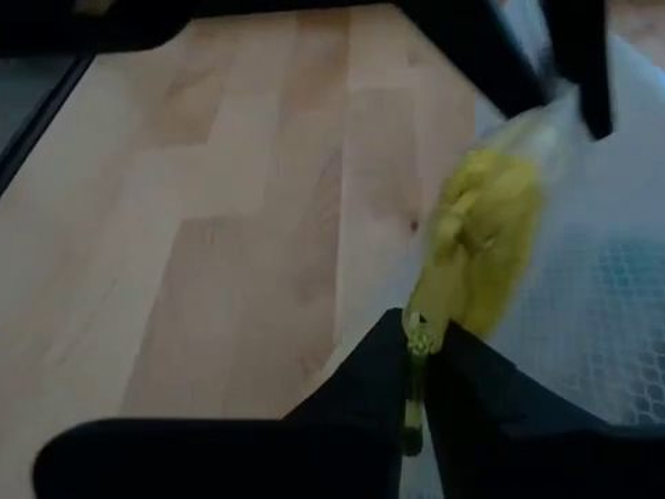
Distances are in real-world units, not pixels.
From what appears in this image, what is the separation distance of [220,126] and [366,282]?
5.86 inches

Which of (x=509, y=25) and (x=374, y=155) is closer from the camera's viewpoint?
(x=509, y=25)

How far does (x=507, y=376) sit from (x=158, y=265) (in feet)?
0.621

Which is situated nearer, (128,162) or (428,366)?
(428,366)

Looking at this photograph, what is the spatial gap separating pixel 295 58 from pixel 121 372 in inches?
9.39

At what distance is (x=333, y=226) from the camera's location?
0.223 metres

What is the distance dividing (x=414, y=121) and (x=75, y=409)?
222 millimetres

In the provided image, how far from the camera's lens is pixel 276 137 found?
0.891 feet

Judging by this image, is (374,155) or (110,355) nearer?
(110,355)

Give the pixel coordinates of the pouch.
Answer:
(489, 221)

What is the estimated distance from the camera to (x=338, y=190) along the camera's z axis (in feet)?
0.779

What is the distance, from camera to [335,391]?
0.066m

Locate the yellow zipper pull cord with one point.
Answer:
[416,326]

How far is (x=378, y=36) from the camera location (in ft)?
1.091

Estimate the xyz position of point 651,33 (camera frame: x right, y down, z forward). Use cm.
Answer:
(22.5, -15.2, 29.9)

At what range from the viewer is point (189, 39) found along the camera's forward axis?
0.359 meters

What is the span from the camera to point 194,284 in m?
0.212

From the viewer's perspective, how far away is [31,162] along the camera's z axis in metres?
0.284

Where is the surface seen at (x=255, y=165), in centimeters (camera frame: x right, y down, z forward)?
(-4.3, -4.7, 25.8)
